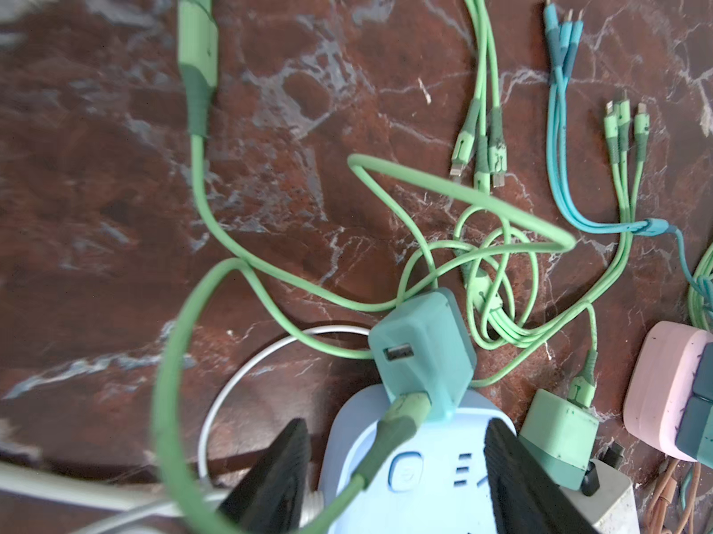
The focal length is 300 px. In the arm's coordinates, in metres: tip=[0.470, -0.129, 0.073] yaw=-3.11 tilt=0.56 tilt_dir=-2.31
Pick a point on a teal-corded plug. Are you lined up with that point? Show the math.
Teal-corded plug: pixel (421, 347)
Where the gripper would land: (343, 365)
Error right in the picture: about 0.016 m
Error up in the picture: about 0.022 m
Picture right, in the arm's axes = (cos(yaw), sin(yaw)) = (cos(-3.11), sin(-3.11)) = (-1.000, -0.032)
Picture up, in the arm's axes = (-sin(yaw), cos(yaw)) = (0.032, -1.000)
Move = error right * picture right + error up * picture up = 0.016 * (-1.000, -0.032) + 0.022 * (0.032, -1.000) = (-0.015, -0.023) m
Goal = tip + move = (0.470, -0.129) + (-0.015, -0.023) = (0.455, -0.152) m
Distance to move = sqrt((-0.015)^2 + (-0.023)^2) = 0.027 m
Lined up (within 0.02 m)? 0.027 >= 0.02, so no
